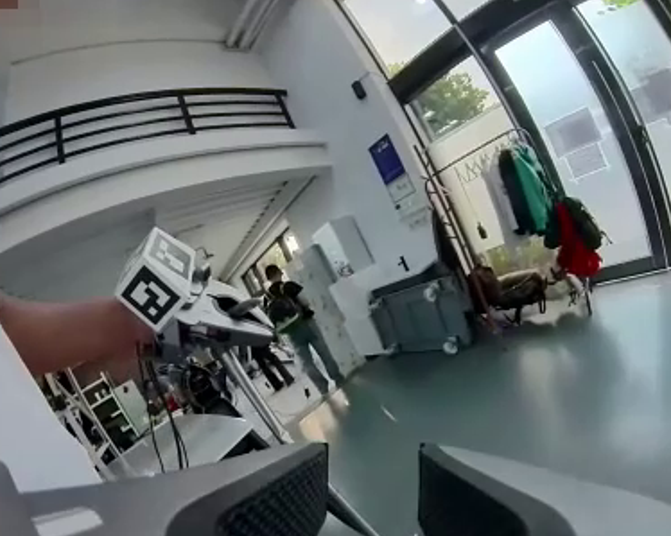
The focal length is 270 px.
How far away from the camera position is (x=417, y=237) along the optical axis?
2.63m

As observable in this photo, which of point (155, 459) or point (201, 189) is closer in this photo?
point (155, 459)

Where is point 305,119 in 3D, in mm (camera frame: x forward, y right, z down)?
(3152, -380, -1784)

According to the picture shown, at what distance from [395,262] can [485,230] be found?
3.461 feet

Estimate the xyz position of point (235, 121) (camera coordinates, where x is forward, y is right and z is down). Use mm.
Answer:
(2786, -1083, -1589)

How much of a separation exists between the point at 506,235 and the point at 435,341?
1.12 metres

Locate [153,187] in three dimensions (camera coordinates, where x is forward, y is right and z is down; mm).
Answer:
(1966, -1420, -659)

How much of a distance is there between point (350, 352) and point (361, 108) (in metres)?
2.78

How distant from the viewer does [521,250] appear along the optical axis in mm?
1992

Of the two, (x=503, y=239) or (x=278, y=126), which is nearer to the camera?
(x=503, y=239)

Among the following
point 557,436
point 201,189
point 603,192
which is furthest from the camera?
point 201,189

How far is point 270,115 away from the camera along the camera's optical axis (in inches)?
120.46

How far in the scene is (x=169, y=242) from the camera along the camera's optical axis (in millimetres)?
301

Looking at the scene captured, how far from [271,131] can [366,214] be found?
130.8cm

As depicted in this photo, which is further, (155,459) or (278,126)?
(278,126)

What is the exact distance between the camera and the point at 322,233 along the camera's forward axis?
322.3cm

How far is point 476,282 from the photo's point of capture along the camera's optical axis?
6.398 ft

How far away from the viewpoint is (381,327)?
281.4cm

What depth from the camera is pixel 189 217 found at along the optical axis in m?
3.16

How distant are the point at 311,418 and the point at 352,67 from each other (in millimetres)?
3440

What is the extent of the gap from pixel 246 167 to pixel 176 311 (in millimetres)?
2516

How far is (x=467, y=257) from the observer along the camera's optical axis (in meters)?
2.21

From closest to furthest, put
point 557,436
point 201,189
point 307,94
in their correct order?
point 557,436 < point 201,189 < point 307,94
